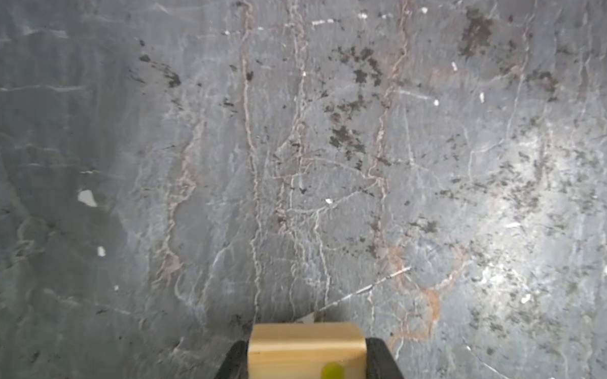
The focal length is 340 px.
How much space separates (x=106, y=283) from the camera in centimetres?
11.1

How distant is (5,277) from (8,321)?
1.4 centimetres

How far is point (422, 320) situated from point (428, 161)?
0.154 ft

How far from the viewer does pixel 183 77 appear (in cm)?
10.0

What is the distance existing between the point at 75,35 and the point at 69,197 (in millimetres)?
46

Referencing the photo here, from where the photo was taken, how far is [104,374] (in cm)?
11.6

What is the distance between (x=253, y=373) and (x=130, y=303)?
0.052 meters

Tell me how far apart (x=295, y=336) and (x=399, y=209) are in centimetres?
4.5

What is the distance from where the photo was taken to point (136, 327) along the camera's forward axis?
113 mm

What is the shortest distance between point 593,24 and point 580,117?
0.081ft

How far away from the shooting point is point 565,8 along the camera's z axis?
0.304 feet

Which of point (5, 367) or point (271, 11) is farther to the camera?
point (5, 367)

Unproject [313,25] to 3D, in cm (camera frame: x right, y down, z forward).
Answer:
(0.3, -4.4, 9.6)

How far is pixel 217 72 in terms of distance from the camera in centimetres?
9.9

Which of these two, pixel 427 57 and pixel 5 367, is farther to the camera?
pixel 5 367

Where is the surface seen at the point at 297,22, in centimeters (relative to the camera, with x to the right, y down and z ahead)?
(-0.1, -4.5, 9.6)

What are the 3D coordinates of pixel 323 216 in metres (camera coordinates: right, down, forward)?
(0.006, 0.007, 0.104)

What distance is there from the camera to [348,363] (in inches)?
3.30

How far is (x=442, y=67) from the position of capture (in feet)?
0.317

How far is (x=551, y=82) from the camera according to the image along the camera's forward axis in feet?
0.315
